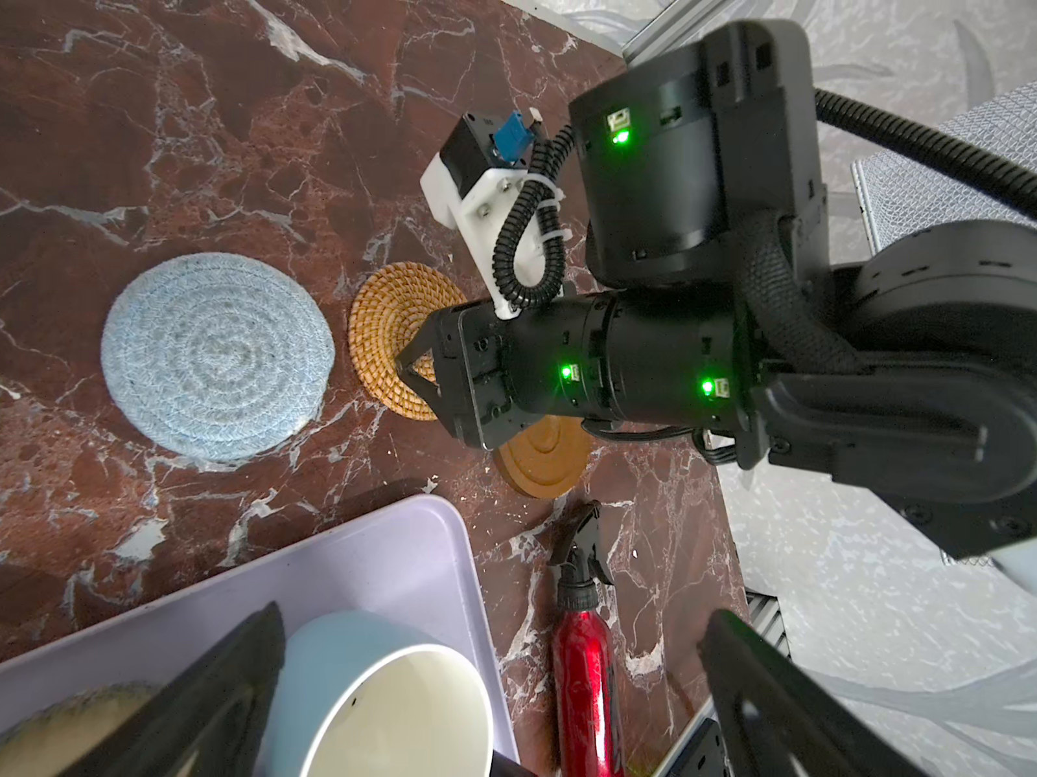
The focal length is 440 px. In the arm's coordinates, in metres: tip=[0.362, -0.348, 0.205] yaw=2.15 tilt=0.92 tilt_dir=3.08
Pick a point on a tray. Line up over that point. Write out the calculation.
Tray: at (391, 564)
Spot straight below the gripper: (278, 554)
Error right in the image: about 0.071 m
Error up in the image: about -0.013 m
Image right, in the arm's axes = (cos(yaw), sin(yaw)) = (cos(2.15), sin(2.15)) = (-0.547, 0.837)
Image up, in the arm's axes = (-sin(yaw), cos(yaw)) = (-0.837, -0.547)
Move = error right * image right + error up * image up = 0.071 * (-0.547, 0.837) + (-0.013) * (-0.837, -0.547) = (-0.028, 0.067) m
Target = tip + move = (0.362, -0.348) + (-0.028, 0.067) = (0.334, -0.281) m
Length of the move = sqrt((-0.028)^2 + 0.067^2) = 0.073 m
Lined up already (within 0.02 m)? 0.073 >= 0.02, so no
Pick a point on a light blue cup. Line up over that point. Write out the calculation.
Light blue cup: at (383, 708)
Spot straight below the gripper: (278, 554)
Error right in the image: about 0.056 m
Error up in the image: about -0.076 m
Image right, in the arm's axes = (cos(yaw), sin(yaw)) = (cos(2.15), sin(2.15)) = (-0.547, 0.837)
Image up, in the arm's axes = (-sin(yaw), cos(yaw)) = (-0.837, -0.547)
Move = error right * image right + error up * image up = 0.056 * (-0.547, 0.837) + (-0.076) * (-0.837, -0.547) = (0.033, 0.088) m
Target = tip + move = (0.362, -0.348) + (0.033, 0.088) = (0.395, -0.260) m
Length of the move = sqrt(0.033^2 + 0.088^2) = 0.094 m
Lined up already (within 0.02 m)? 0.094 >= 0.02, so no
